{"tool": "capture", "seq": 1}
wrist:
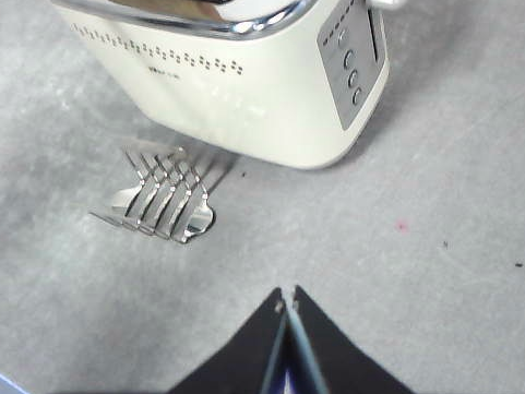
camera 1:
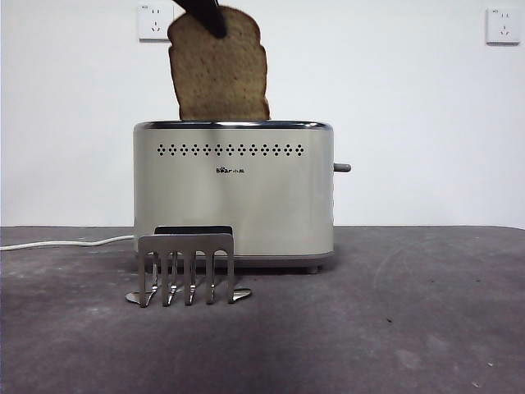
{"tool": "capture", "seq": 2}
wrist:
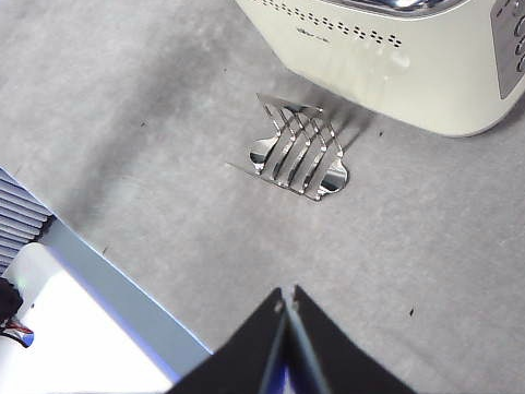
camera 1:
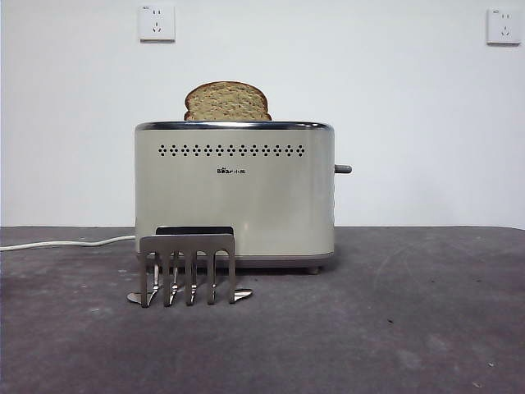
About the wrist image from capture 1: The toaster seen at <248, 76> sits 33.4 centimetres from the camera.
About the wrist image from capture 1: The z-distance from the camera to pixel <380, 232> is 40.1 centimetres.
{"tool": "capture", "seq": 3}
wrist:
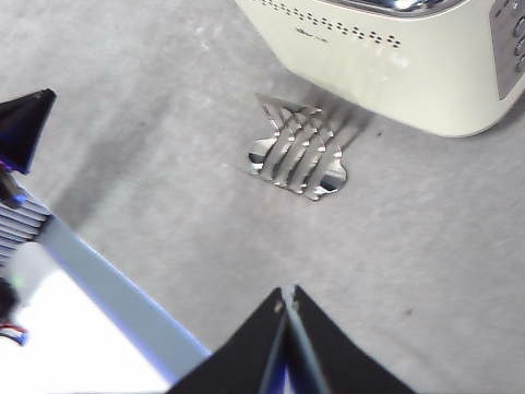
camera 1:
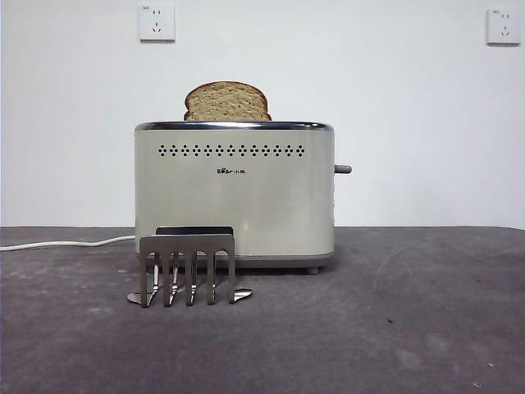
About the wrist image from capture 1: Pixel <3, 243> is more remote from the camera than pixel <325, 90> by 17.1 centimetres.
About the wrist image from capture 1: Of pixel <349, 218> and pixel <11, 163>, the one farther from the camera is pixel <11, 163>.
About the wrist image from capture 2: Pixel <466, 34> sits 28.6 centimetres from the camera.
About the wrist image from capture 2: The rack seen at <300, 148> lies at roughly 48.9 centimetres from the camera.
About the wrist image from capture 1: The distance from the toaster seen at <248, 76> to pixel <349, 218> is 15.4 centimetres.
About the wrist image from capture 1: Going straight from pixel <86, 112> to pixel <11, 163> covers 10.2 centimetres.
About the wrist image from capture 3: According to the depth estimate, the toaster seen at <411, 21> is 28.0 centimetres from the camera.
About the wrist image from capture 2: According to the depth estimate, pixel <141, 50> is 66.0 centimetres from the camera.
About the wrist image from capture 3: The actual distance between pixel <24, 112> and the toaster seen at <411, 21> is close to 39.5 centimetres.
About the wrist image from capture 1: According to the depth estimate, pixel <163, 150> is 51.7 centimetres from the camera.
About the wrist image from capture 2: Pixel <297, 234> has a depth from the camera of 45.9 centimetres.
